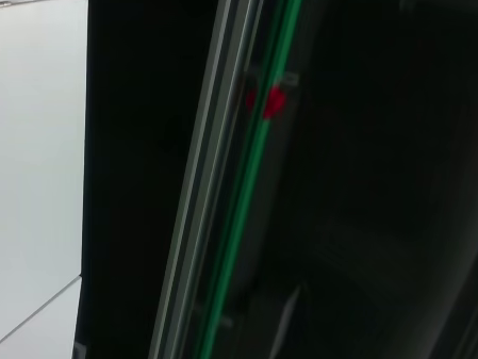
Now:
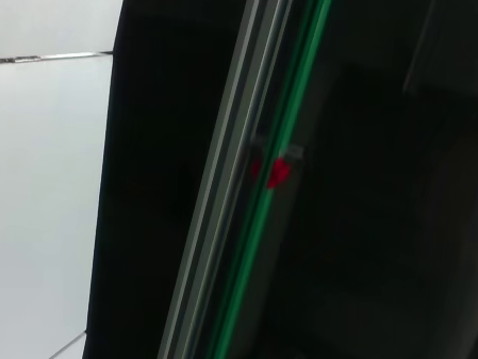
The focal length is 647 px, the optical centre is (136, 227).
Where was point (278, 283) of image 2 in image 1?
[278, 214]
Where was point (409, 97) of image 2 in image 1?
[405, 16]
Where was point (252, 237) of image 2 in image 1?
[250, 169]
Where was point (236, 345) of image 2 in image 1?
[238, 277]
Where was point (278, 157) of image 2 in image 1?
[273, 86]
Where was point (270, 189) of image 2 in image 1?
[267, 119]
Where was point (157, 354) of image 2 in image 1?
[160, 289]
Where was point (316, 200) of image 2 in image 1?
[313, 128]
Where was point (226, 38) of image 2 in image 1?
out of view
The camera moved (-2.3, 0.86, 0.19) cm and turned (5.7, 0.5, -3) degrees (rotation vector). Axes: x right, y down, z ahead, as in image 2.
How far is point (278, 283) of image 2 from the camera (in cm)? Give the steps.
Match in image 1: (278, 214)
Lens distortion: small
Without the rotation = (278, 214) rotated by (-5.7, -0.5, 3) degrees = (271, 286)
Shift in x = 271 − 278 = -7 px, too small to triangulate
Depth by eye ≈ 231.5 cm
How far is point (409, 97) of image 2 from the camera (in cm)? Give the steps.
Match in image 1: (405, 16)
Lens distortion: small
Without the rotation = (405, 16) rotated by (-5.7, -0.5, 3) degrees = (400, 99)
Shift in x = 400 − 409 = -9 px, too small to triangulate
Depth by eye ≈ 193.8 cm
